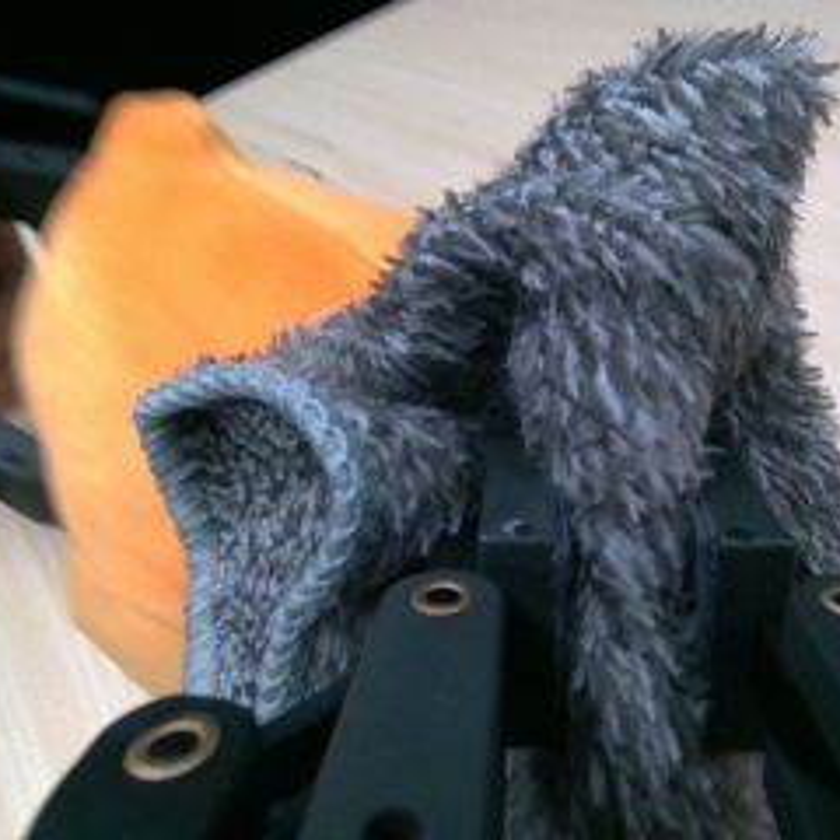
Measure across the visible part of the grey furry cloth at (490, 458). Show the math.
True span ~ 8.7 cm
Edges: (166, 493), (835, 422)
Span in pixels = sqrt((835 - 166)**2 + (493 - 422)**2) = 673 px
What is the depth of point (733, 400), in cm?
9.5
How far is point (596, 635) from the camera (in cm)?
7.5
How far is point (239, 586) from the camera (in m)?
0.094
